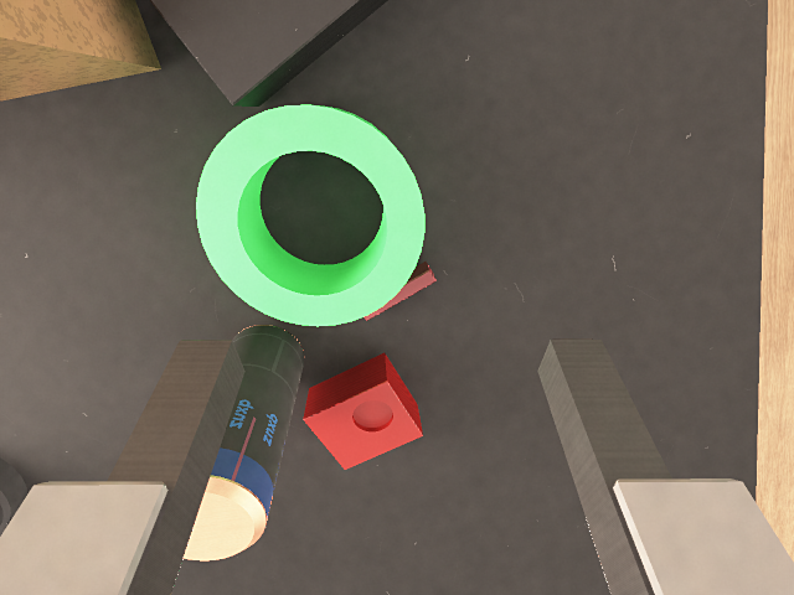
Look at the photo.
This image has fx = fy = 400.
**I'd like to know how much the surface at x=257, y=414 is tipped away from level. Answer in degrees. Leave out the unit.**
90

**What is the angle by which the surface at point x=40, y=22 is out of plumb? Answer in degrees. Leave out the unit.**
0

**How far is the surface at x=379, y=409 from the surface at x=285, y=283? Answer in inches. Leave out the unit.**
5

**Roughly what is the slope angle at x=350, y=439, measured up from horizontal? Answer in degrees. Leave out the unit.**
0

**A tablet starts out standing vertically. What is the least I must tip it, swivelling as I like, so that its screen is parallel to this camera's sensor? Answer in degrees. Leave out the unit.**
64

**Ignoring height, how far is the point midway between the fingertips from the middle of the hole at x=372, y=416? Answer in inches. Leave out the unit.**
5

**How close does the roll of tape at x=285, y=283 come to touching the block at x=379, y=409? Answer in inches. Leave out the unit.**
2

